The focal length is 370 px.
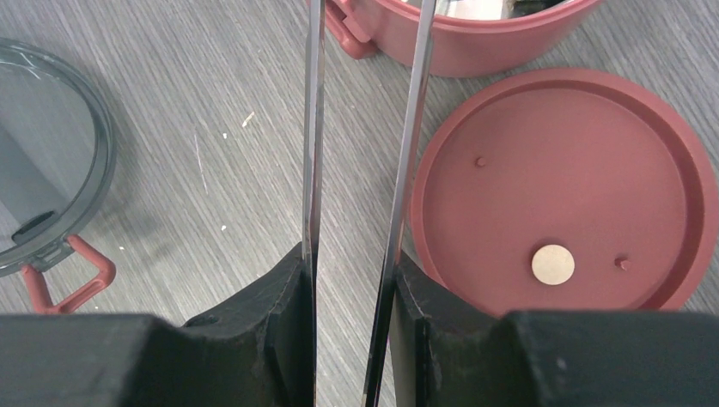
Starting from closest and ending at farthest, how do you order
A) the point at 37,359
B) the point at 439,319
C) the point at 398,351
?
the point at 37,359 < the point at 439,319 < the point at 398,351

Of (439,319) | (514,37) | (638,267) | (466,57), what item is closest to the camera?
(439,319)

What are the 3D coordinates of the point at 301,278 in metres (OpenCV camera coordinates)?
(-0.017, 0.022, 0.108)

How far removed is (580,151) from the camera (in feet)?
0.634

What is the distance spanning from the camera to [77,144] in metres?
0.237

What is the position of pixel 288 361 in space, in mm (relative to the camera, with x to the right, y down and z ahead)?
(-16, 35, 83)

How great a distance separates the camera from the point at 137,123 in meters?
0.231

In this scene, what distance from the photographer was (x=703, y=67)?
7.39 inches

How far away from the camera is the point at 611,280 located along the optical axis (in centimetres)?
19.2

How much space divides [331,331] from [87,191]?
16.1 centimetres

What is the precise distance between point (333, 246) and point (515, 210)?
0.337ft

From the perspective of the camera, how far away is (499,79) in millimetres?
201

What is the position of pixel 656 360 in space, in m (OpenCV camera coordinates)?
(0.026, 0.014, 0.032)

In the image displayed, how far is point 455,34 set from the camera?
143 mm

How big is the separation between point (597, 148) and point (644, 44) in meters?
0.057

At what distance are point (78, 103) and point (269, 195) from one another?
140 millimetres

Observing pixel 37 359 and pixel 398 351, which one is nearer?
pixel 37 359

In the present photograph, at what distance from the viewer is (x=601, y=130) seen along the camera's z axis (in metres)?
0.191

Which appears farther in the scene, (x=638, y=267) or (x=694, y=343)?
(x=638, y=267)

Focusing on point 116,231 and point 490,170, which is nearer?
point 490,170

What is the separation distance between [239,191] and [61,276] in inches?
5.57

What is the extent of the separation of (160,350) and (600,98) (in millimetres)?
221

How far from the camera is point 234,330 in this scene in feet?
0.208
